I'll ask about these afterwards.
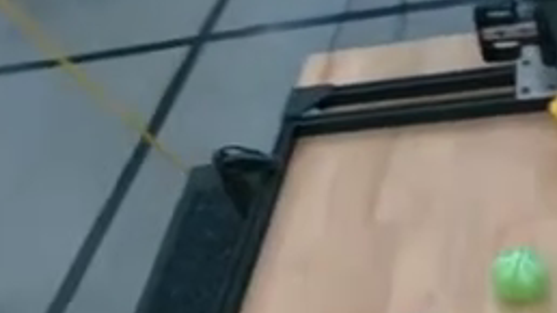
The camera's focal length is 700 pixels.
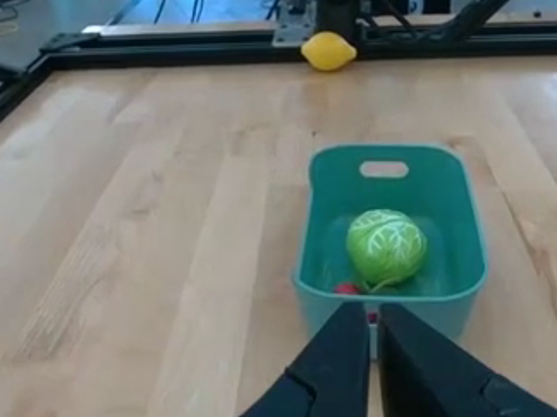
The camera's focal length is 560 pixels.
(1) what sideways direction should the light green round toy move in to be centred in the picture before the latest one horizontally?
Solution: left
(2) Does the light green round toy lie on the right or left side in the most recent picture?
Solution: right
